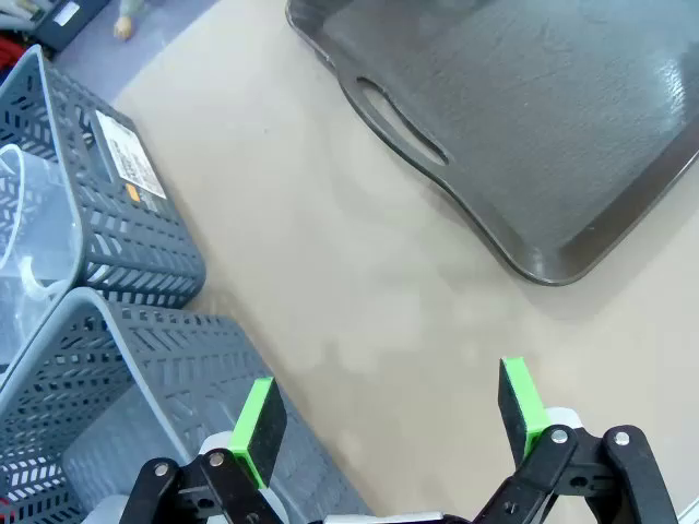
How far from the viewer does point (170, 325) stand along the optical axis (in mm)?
189

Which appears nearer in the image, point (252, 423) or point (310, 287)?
point (252, 423)

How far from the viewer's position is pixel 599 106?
0.726 feet

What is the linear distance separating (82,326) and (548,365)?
26.8 centimetres

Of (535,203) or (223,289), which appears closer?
(535,203)

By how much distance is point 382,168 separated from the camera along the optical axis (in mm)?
257

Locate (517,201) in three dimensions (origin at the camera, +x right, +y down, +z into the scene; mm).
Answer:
(103, -42, 231)

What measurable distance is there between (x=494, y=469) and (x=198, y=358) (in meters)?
0.193

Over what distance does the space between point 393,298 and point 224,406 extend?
0.122 metres

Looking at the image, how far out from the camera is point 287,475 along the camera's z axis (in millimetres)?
186

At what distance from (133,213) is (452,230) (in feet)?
0.655

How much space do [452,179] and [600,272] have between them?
113 millimetres

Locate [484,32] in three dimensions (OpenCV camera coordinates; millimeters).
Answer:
(97, -174, 245)

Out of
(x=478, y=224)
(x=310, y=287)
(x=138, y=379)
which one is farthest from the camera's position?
(x=310, y=287)

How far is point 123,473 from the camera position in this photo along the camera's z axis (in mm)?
279

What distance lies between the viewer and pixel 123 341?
142 mm

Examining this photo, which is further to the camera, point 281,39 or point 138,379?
point 281,39

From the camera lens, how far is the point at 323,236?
262 millimetres

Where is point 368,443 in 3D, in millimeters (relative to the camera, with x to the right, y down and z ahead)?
(11, 115, 243)

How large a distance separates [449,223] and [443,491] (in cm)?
17.6

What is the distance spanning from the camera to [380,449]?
0.241 meters

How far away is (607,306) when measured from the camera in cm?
21.5

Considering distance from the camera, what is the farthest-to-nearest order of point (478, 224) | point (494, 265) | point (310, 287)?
point (310, 287), point (494, 265), point (478, 224)
